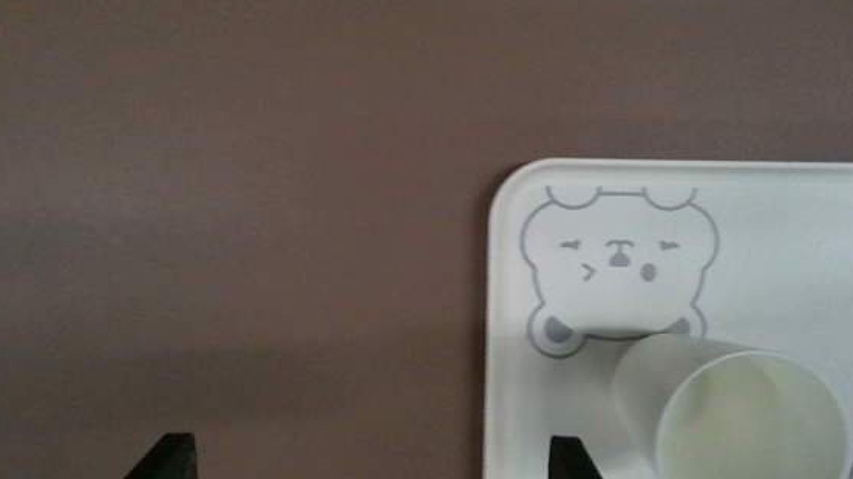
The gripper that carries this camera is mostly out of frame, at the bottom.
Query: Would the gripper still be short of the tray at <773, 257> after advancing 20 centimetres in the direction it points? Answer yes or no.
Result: No
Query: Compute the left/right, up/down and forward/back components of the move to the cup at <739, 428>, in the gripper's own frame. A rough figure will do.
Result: The hand-frame displacement from the fingertips to the cup at <739, 428> is 18 centimetres to the right, 5 centimetres down and 14 centimetres forward.
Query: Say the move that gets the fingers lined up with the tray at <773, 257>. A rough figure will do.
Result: The offset is 20 centimetres to the right and 4 centimetres up.
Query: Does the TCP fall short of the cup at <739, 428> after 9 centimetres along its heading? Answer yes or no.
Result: Yes
